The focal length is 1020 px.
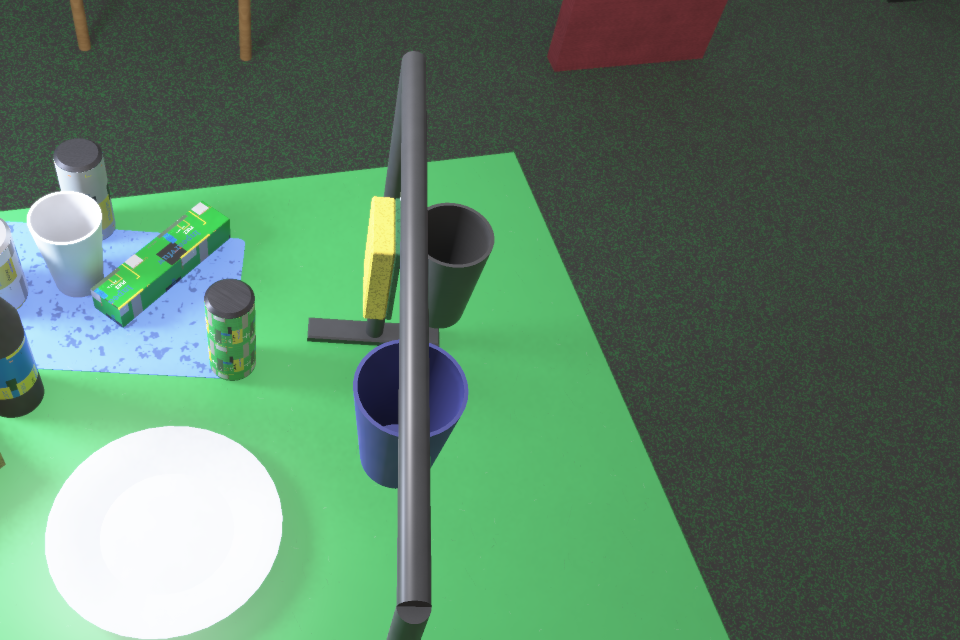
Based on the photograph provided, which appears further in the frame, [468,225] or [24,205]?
[24,205]

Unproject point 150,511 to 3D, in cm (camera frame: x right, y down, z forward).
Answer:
(-34.7, 20.2, 107.1)

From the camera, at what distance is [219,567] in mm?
1049

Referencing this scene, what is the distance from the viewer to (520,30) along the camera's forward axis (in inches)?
109.37

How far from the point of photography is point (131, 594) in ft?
3.336

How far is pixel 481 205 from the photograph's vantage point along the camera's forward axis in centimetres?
140.4

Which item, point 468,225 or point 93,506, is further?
point 93,506

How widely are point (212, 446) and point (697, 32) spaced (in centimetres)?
206.4

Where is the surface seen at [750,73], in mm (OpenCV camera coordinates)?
(754, -687, 2838)

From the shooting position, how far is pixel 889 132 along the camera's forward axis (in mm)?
2791

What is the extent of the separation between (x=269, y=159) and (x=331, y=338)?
4.060ft

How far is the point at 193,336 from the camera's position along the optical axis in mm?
1206

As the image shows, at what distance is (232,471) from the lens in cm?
110.4

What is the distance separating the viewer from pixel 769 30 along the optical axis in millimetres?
2968

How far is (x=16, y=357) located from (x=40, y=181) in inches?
51.72

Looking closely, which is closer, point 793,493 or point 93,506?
point 93,506

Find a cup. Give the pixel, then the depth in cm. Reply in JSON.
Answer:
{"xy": [384, 407], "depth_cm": 79.1}

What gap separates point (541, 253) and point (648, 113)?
142.0 centimetres
